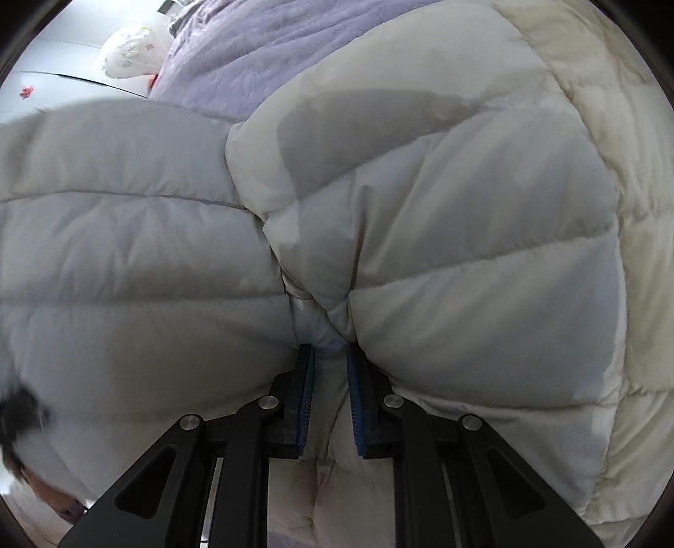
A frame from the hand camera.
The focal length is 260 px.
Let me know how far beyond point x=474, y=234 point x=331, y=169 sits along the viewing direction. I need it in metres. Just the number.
0.024
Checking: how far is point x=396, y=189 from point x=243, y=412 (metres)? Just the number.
0.086
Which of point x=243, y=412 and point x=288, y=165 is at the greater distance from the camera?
point x=288, y=165
